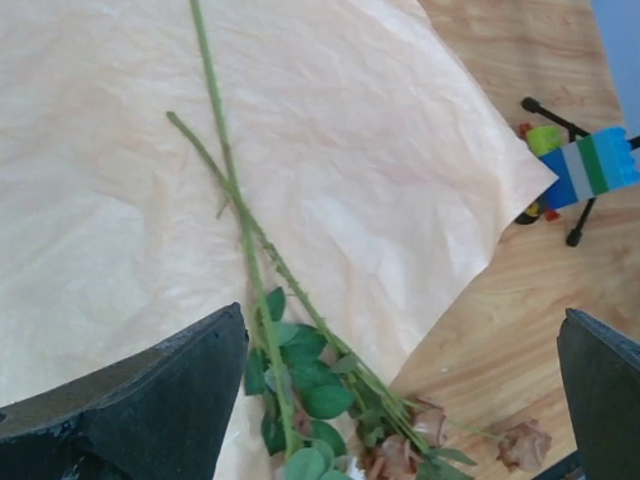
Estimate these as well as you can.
**How much distance separates the camera from point (409, 450)?
[1] 8.8 centimeters
[2] 4.0 centimeters
[3] 41.9 centimeters
[4] 19.2 centimeters**
3

**If I'm looking through this camera, how far away is point (455, 218)?
[1] 116.2 centimeters
[2] 24.1 centimeters
[3] 52.9 centimeters
[4] 255.5 centimeters**
3

**need distance point (409, 450) to point (555, 57)
[1] 27.8 centimeters
[2] 120.8 centimeters
[3] 252.0 centimeters
[4] 58.0 centimeters**
4

**From the viewpoint of this shot, is point (164, 216) under 50 centimeters away?
[1] Yes
[2] No**
1

**Pick the nearer of point (92, 230) and point (555, 57).
[1] point (92, 230)
[2] point (555, 57)**
1

**Which has the larger depth value, point (493, 209) or point (570, 361)?
[1] point (570, 361)
[2] point (493, 209)**
2

